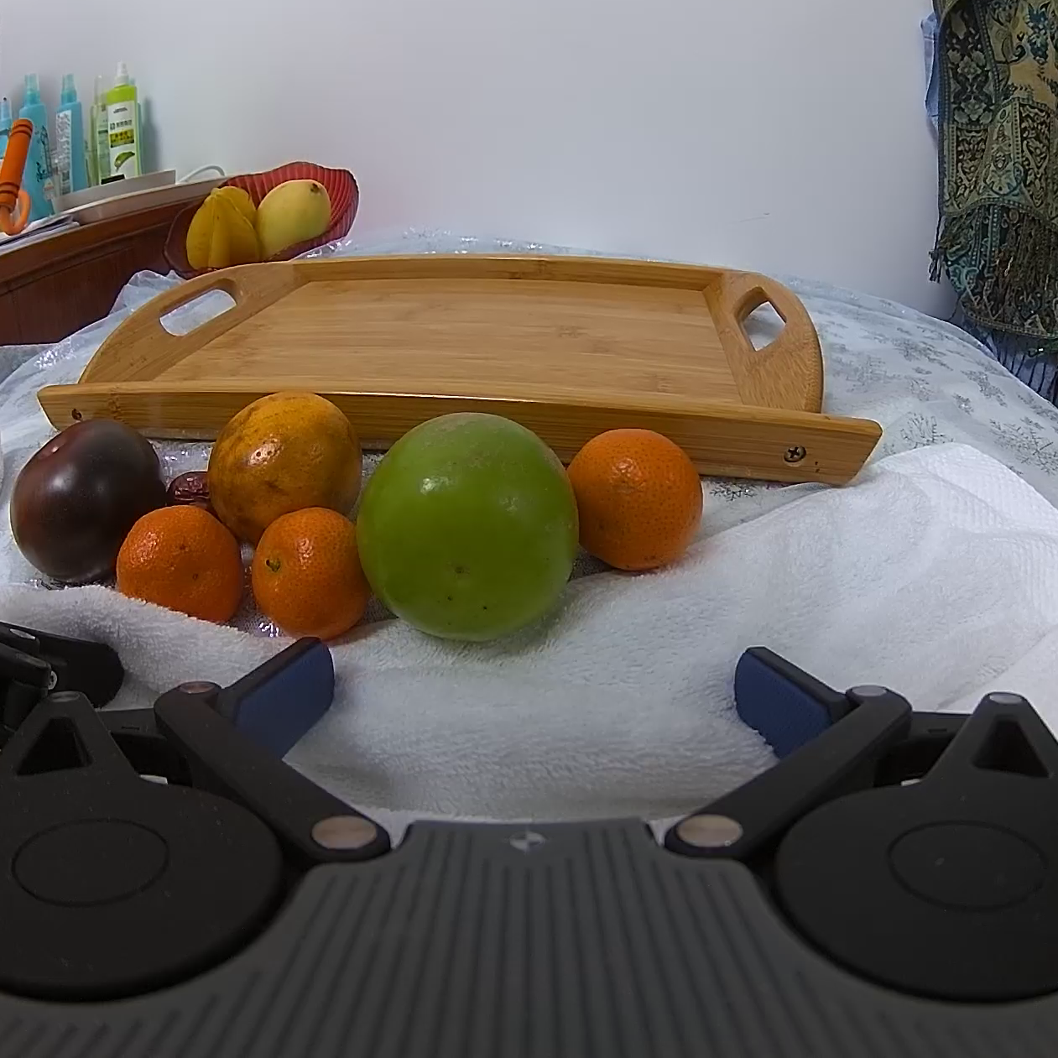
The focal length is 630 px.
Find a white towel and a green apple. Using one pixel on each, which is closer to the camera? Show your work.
White towel: pixel (935, 578), depth ≈ 16.9 cm
Green apple: pixel (469, 518), depth ≈ 13.9 cm
Depths: 13.9 < 16.9
Closer to the camera: green apple
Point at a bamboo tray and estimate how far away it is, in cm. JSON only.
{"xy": [567, 347], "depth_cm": 30.3}
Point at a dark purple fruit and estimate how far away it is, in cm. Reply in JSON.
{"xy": [82, 492], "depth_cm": 16.6}
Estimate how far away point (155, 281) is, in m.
0.507
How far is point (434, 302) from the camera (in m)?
0.379
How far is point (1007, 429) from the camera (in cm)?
27.5
